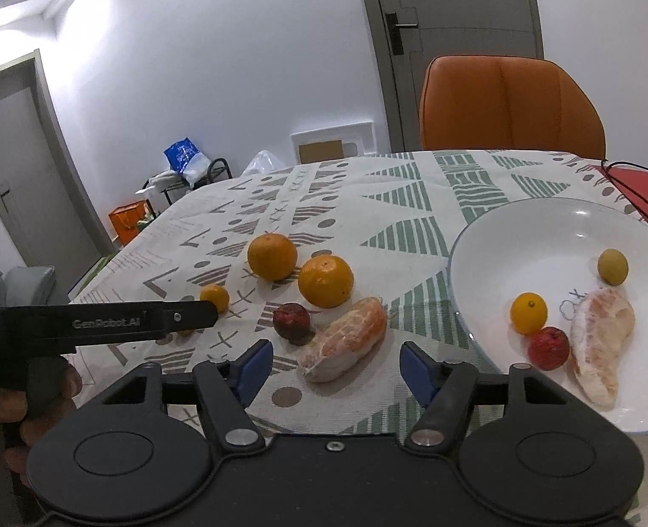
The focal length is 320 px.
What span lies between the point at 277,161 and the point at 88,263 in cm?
182.8

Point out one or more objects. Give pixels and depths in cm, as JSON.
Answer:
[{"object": "peeled pale-orange citrus segment", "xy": [345, 340], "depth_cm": 16.5}, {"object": "small dark-red round fruit", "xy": [292, 321], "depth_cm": 19.1}, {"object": "wide white ceramic plate", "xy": [517, 221], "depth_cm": 19.1}]

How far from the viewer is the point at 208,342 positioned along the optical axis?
21.4 centimetres

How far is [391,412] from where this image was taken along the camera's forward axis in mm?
142

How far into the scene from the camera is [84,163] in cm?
182.9

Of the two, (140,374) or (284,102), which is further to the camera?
(284,102)

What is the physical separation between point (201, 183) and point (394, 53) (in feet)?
4.057

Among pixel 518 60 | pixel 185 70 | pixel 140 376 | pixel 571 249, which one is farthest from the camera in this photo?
pixel 185 70

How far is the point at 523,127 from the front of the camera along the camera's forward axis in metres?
0.529

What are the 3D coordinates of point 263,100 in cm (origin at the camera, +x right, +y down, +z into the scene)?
(-32.4, -85.0, 147.3)

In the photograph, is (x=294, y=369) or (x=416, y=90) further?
(x=416, y=90)

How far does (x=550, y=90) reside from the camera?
463 millimetres

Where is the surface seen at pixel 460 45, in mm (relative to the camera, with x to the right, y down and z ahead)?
(614, -1004, 1085)

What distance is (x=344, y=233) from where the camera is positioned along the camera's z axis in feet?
0.938

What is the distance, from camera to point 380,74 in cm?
127.4

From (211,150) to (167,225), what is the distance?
146.3 cm

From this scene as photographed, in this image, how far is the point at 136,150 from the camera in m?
1.757

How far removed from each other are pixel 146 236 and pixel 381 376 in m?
0.408
